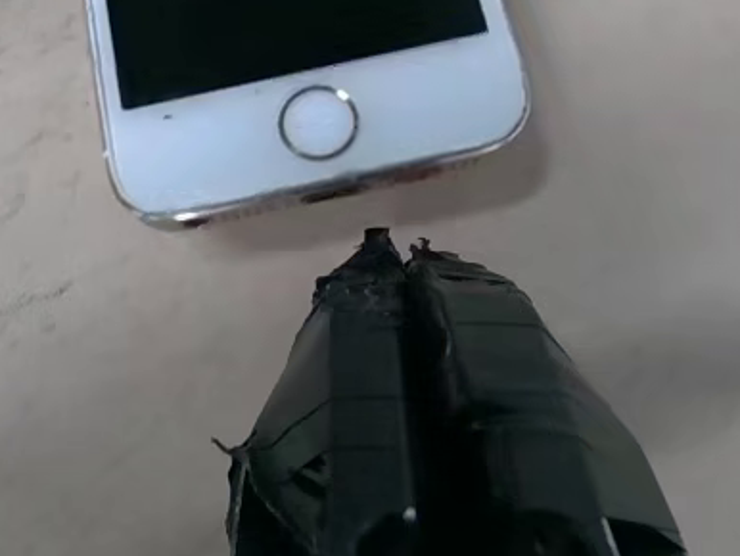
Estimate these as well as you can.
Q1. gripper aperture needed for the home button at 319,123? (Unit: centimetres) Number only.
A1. 1.0

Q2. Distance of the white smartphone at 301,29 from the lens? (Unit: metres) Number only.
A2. 0.107

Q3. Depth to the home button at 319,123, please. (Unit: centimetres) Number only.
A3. 10.4

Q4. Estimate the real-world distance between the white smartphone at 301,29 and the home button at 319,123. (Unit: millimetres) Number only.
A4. 14

